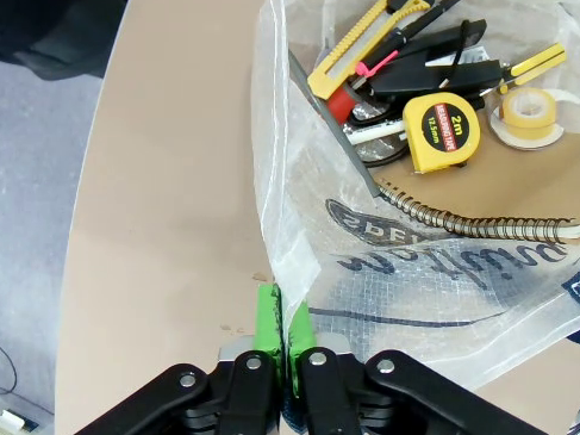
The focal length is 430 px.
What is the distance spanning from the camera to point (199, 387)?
9.9 cm

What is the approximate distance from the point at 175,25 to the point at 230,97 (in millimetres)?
87

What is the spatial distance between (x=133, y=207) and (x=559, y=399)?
0.505 m

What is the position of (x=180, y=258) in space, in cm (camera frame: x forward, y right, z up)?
(38.9, -10.1, -3.8)

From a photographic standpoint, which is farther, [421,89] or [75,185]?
[75,185]

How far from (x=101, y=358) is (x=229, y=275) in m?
0.170

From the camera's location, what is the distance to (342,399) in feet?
0.302

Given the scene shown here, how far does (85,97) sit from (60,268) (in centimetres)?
58.3

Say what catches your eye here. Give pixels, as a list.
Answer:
- shopping bag [453,267]

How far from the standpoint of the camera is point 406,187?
0.325 meters

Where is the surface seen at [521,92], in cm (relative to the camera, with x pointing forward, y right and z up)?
(31.3, 19.2, 10.3)

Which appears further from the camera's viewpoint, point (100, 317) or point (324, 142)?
point (100, 317)

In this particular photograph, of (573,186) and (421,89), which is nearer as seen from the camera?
(573,186)

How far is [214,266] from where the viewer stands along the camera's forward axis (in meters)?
0.389

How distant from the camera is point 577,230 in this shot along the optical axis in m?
0.183

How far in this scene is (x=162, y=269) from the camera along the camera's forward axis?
0.391 m

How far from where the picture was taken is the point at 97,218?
1.268 feet

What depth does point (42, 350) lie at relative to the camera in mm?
1379
